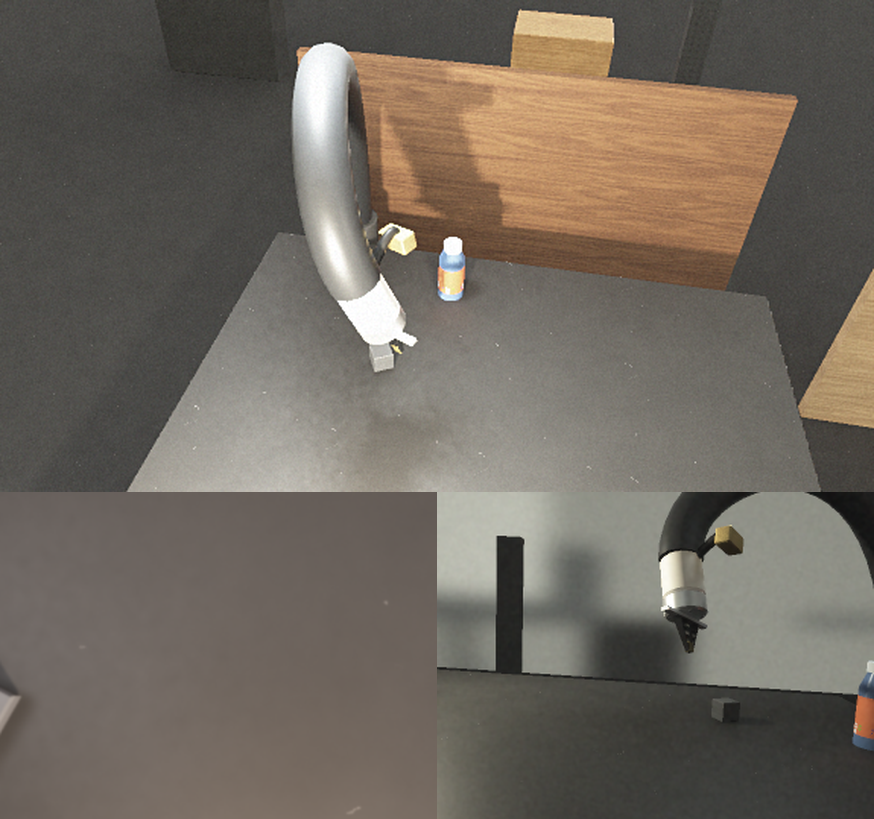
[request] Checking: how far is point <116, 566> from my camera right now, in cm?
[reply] 25.1
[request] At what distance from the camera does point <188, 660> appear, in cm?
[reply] 25.6
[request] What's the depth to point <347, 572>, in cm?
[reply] 27.7
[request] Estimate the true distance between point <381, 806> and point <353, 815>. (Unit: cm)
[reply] 1.4
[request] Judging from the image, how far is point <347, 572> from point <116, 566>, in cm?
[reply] 10.5
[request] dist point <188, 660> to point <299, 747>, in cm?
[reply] 6.3
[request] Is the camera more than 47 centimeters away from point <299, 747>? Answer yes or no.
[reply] No.
